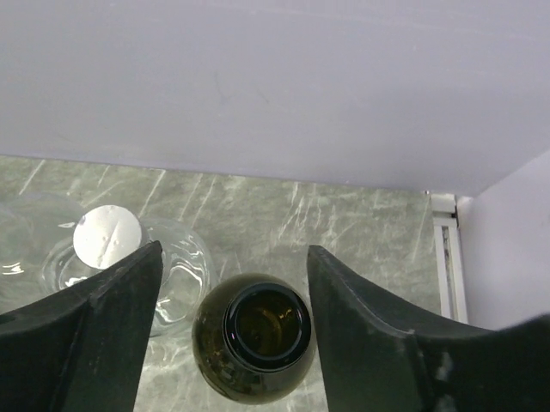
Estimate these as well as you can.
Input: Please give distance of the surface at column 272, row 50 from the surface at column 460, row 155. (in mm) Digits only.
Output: 233
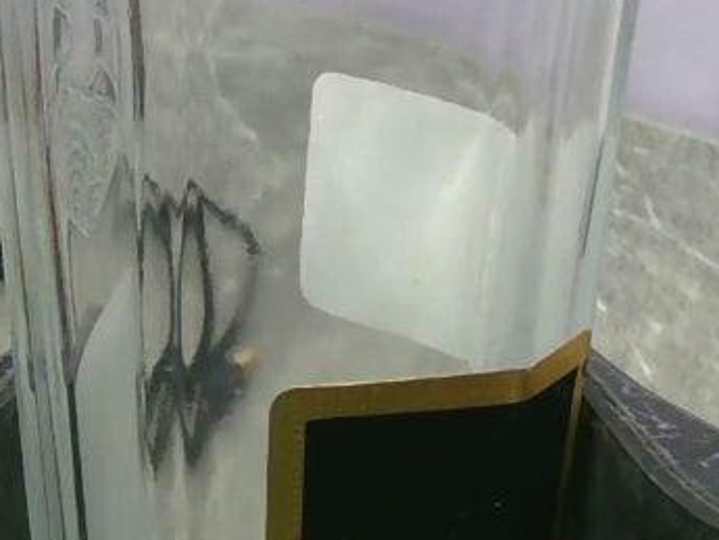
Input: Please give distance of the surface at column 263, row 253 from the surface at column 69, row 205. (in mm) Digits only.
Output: 19
